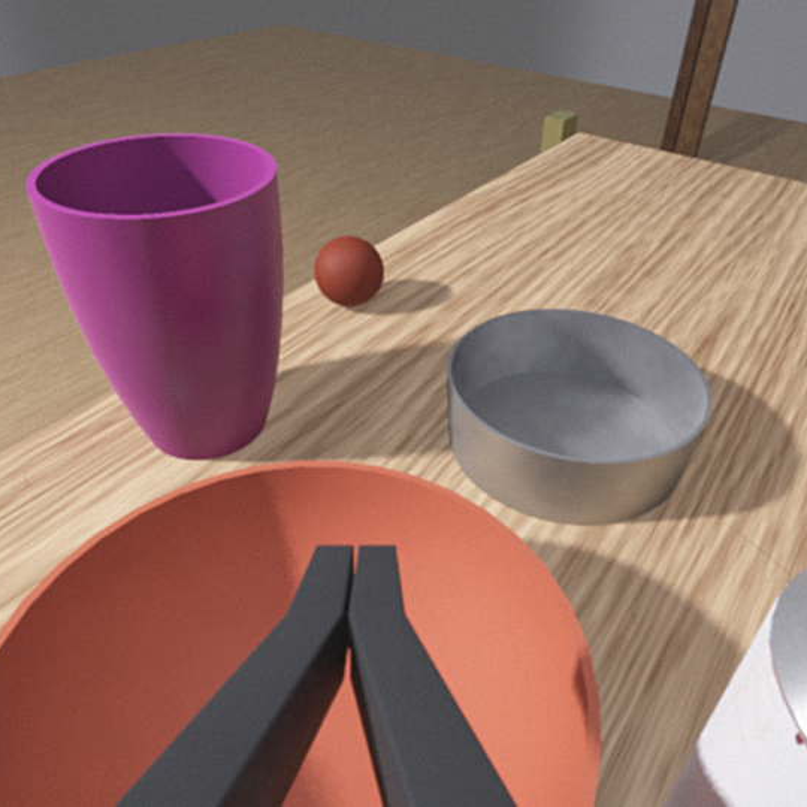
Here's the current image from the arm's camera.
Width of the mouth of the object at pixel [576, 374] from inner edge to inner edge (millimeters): 115
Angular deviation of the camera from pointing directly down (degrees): 52
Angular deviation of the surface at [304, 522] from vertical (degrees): 25
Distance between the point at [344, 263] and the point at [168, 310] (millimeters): 164
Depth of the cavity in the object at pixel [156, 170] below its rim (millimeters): 122
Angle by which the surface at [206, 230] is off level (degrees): 90
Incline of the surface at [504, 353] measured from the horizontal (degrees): 85
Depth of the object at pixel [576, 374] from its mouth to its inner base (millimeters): 37
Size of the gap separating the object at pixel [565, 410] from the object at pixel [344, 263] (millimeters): 92
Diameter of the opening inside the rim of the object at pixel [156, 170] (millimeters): 84
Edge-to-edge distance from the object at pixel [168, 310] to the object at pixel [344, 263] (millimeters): 76
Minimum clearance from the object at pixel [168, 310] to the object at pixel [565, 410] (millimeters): 76
